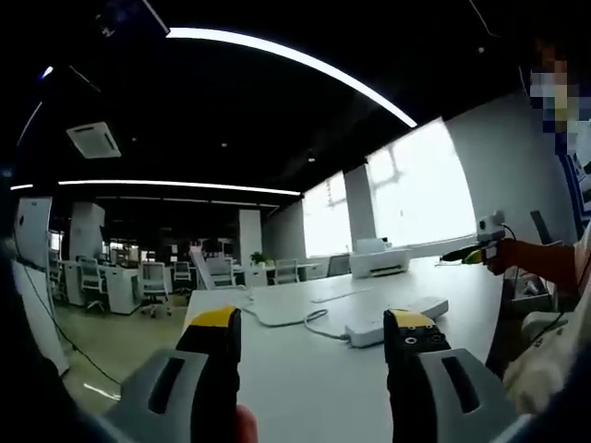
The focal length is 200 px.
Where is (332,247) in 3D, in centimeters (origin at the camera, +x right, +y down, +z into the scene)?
(52.3, 56.5, 415.3)

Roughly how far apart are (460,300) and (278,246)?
6.001 m

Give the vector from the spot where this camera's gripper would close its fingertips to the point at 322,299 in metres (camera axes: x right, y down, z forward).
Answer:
(0.058, 0.258, 0.600)

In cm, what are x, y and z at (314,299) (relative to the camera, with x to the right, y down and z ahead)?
(2.3, 31.3, 73.7)

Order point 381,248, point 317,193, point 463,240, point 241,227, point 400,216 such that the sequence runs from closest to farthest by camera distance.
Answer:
point 381,248
point 463,240
point 400,216
point 317,193
point 241,227

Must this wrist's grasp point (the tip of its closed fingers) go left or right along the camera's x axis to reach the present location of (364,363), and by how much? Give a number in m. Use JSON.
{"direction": "right", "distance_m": 0.084}

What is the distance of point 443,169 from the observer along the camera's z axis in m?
2.213

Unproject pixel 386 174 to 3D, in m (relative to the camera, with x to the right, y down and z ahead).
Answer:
(1.324, -0.796, 3.058)

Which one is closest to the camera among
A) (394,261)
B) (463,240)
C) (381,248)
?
(394,261)

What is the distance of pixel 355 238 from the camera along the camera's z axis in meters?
3.548

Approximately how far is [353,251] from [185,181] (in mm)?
3783

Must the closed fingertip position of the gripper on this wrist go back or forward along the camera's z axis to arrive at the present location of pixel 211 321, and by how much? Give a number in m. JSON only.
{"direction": "back", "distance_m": 0.032}

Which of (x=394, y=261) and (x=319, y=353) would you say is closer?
(x=319, y=353)

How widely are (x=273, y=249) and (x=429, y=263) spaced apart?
18.171 feet

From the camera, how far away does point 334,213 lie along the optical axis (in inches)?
163.77

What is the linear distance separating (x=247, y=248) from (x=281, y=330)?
5535mm

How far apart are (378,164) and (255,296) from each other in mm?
3104

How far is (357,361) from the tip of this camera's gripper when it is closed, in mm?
207

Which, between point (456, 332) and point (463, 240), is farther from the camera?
point (463, 240)

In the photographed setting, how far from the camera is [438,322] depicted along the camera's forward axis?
28.7 centimetres

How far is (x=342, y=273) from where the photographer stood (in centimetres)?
302.2

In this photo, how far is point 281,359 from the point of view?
25.9 centimetres

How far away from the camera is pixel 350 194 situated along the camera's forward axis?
12.183 ft

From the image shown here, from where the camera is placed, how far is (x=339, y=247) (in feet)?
13.093

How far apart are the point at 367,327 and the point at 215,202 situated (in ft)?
18.368

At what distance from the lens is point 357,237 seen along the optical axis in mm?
3517

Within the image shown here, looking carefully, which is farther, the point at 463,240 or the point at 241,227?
the point at 241,227
